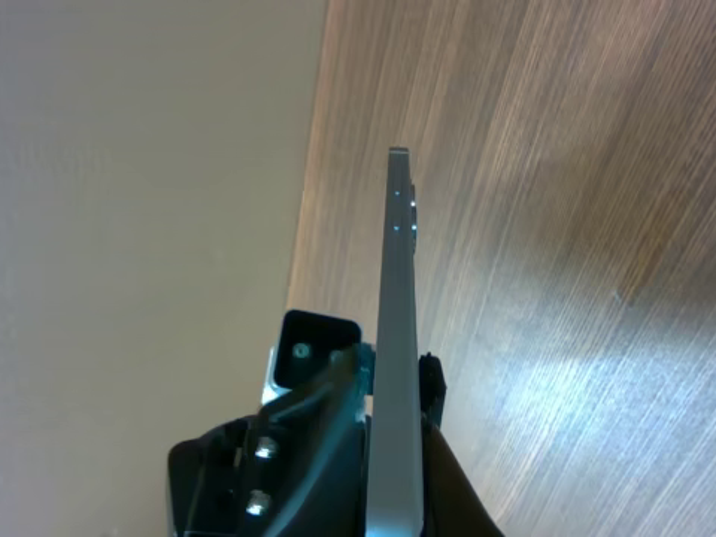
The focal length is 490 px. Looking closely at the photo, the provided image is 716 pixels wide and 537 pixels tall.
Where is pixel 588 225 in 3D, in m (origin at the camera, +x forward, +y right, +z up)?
(0.338, 0.167, 0.031)

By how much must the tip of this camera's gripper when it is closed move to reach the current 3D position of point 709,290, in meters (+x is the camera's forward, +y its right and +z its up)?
(0.192, 0.214, 0.021)

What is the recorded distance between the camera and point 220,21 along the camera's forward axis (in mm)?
448

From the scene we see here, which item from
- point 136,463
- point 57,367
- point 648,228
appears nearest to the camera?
point 648,228

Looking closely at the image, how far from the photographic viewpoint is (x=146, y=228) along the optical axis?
501 millimetres

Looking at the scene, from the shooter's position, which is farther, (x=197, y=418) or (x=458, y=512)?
(x=197, y=418)

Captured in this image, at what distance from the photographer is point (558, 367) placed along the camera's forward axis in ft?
1.248

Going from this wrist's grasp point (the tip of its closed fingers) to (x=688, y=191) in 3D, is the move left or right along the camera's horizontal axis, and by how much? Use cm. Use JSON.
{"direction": "right", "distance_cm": 19.9}

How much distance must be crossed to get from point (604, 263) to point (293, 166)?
1.216 ft

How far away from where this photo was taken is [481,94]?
38.7 cm

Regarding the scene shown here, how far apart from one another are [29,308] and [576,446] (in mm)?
498

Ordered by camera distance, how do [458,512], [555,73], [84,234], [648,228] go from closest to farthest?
1. [458,512]
2. [648,228]
3. [555,73]
4. [84,234]

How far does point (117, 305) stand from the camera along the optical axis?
20.54 inches

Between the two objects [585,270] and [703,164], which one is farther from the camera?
[585,270]

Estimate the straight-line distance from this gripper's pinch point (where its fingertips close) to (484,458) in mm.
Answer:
414

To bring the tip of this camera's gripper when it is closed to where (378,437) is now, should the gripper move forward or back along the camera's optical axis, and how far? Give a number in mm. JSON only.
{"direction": "back", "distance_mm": 18}

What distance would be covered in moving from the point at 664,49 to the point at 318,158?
371mm

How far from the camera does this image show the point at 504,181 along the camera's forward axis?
38.5 centimetres

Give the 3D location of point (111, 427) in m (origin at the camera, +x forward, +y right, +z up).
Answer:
(0.595, -0.291, -0.189)

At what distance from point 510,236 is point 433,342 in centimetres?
14.6

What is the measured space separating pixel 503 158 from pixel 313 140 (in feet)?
0.844

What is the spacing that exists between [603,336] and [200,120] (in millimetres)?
410

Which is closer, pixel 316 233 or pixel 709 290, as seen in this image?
pixel 709 290

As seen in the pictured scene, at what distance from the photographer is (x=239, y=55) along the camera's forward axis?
1.554 feet

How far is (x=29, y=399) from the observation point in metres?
0.510

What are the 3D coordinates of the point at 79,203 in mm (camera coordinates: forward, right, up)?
(448, -246, 58)

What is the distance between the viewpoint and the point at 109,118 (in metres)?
0.429
